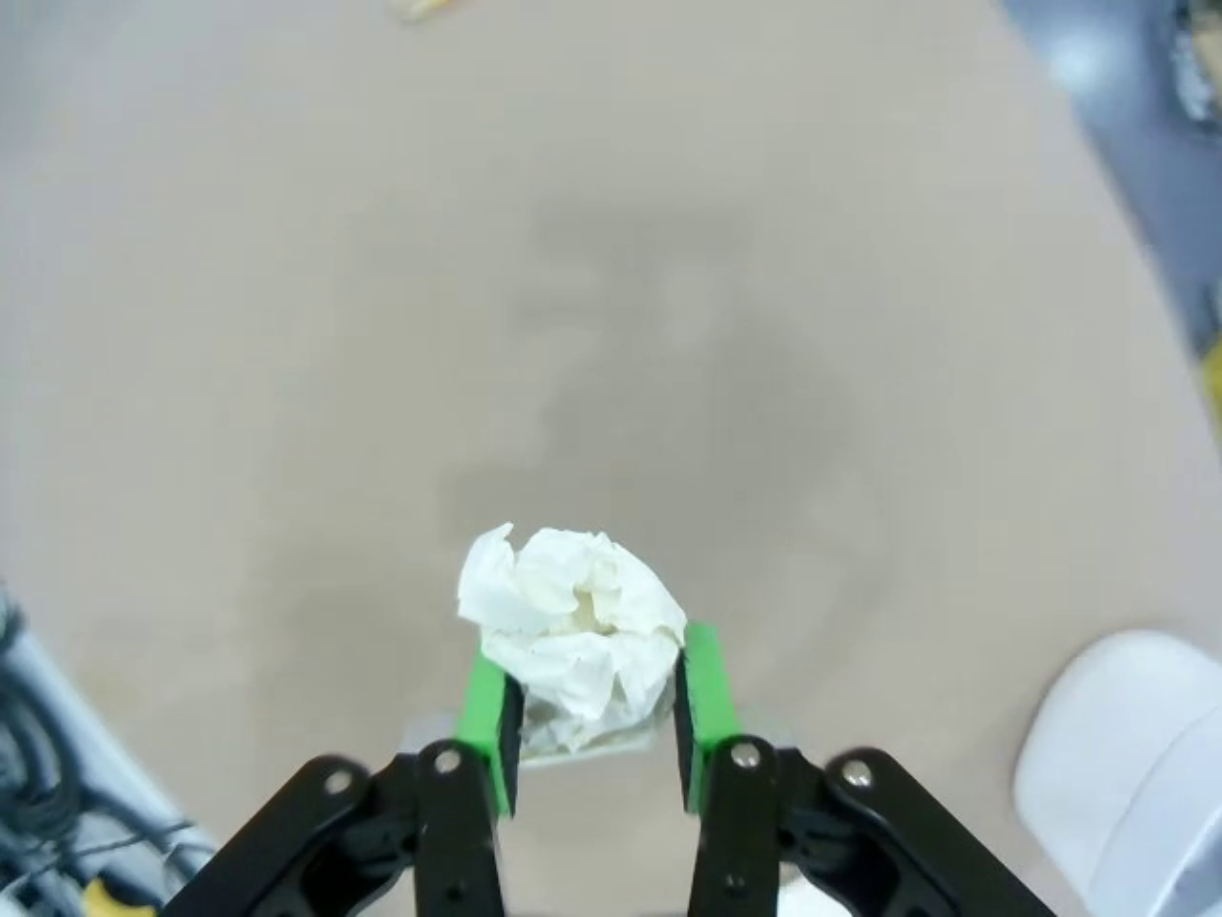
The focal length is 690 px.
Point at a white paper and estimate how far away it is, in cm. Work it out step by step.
Position in the image: (575, 616)
Opposite edges: (501, 666), (668, 592)
Apparent size = sqrt((668 - 501)^2 + (666 - 592)^2) = 183 px
Physical size: about 3.4 cm
Depth = focal length * physical size / apparent size = 690 * 3.4 / 183 = 12.8 cm
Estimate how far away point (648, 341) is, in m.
0.27
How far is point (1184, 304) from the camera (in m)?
1.14
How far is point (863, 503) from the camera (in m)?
0.28
